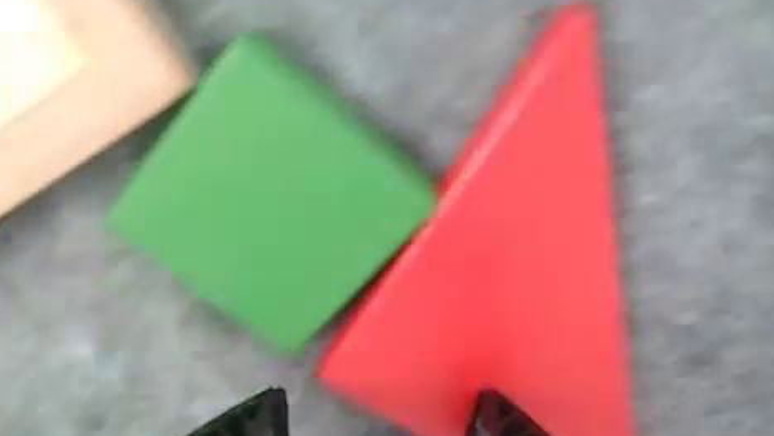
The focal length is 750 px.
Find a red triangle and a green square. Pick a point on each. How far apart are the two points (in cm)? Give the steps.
Red triangle: pixel (521, 282), depth ≈ 11.6 cm
Green square: pixel (272, 192), depth ≈ 10.6 cm
Offset across the image ≈ 4.0 cm
Depth offset = 11.6 - 10.6 = 1.0 cm
Total distance = √(offset across the image² + depth offset²) = √(4.0² + 1.0²) = 4.1 cm
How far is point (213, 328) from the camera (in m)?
0.127
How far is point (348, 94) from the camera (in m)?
0.108
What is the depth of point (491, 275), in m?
0.116
